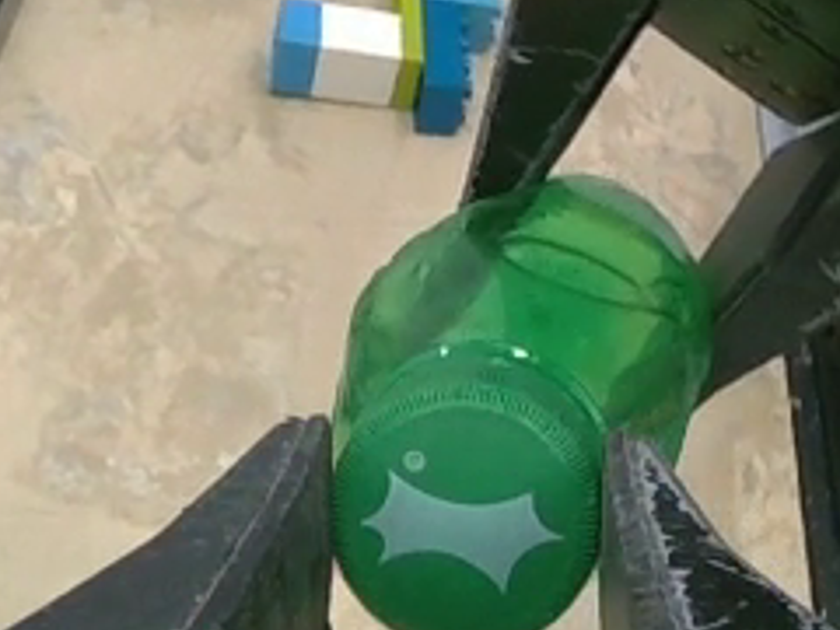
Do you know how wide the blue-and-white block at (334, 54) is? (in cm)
about 5.9 centimetres
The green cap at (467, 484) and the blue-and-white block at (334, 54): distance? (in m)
about 0.509 metres
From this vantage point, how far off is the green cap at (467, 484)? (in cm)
about 13.9 centimetres
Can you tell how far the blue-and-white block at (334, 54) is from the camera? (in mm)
about 628 millimetres
